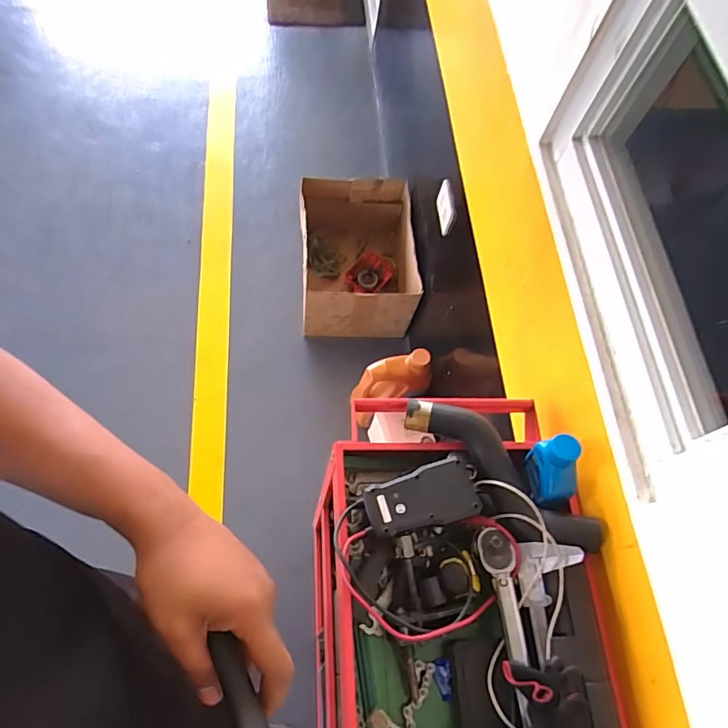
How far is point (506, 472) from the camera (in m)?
0.66
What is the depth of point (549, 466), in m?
0.66
